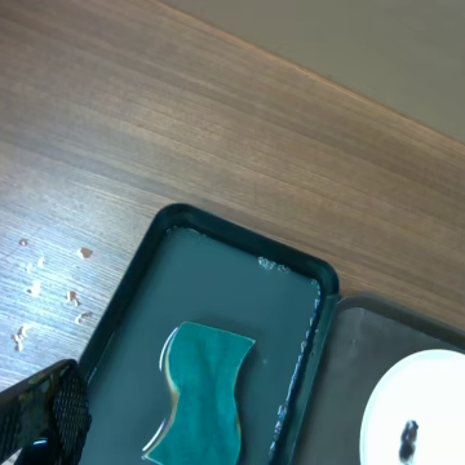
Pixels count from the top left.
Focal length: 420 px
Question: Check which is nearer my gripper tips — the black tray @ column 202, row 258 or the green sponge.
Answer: the green sponge

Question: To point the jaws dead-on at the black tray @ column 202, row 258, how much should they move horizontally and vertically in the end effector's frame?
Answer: left: 9.4 cm, down: 13.5 cm

